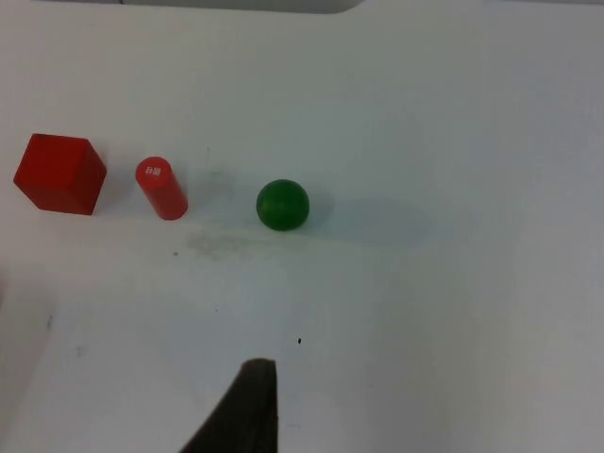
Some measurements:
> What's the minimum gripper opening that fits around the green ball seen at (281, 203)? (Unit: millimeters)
43 mm.
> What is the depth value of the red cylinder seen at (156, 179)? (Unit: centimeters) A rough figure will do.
45 cm.
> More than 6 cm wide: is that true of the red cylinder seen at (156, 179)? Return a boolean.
False
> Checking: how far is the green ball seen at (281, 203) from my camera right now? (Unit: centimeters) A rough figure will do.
47 cm.
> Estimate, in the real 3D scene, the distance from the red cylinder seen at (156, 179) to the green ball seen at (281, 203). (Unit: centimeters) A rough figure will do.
10 cm.
